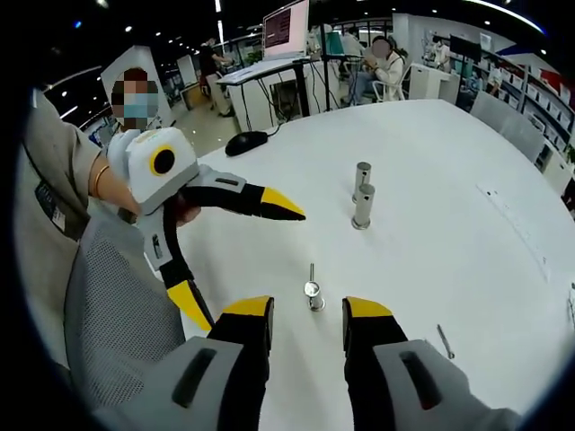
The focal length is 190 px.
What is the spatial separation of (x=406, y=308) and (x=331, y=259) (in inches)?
4.40

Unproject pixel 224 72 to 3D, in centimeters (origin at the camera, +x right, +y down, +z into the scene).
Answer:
(-135.1, -256.8, 245.8)

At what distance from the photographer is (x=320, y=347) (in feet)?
0.530

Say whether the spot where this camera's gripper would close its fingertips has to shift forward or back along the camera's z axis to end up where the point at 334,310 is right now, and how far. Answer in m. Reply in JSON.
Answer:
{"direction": "forward", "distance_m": 0.061}

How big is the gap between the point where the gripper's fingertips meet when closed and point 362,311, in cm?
5.9

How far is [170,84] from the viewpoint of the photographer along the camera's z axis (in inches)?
128.60

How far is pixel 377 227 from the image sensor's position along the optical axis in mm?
244

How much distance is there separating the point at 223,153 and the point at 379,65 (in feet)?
6.736

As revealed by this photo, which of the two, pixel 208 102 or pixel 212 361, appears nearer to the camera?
pixel 212 361

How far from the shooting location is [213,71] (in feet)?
7.490

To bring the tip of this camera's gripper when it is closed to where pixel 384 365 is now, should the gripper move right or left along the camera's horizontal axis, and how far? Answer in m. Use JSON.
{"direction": "right", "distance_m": 0.021}

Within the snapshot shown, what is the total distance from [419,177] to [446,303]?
0.743 feet

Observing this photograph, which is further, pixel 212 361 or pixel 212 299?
pixel 212 299

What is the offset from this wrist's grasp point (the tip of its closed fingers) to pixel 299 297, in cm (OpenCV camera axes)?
(-0.4, 3.1, 7.6)

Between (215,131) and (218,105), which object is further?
(218,105)

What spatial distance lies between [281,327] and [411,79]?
144.83 inches

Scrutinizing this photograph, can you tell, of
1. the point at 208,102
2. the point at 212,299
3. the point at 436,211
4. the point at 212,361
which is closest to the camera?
the point at 212,361

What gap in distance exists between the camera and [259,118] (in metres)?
1.812

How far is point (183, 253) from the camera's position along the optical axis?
26.1 centimetres

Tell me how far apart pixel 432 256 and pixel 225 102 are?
142.11 inches

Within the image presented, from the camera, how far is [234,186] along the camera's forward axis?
0.184 meters

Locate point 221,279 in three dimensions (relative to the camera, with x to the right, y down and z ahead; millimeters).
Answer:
(-104, 84, 226)

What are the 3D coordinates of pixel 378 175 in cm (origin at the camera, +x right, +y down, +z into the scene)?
(13.9, -7.2, 31.0)

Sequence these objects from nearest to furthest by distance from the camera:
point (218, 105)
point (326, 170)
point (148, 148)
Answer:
point (148, 148), point (326, 170), point (218, 105)

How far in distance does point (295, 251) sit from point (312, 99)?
78.49 inches

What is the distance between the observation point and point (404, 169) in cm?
31.3

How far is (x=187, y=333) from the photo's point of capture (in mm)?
178
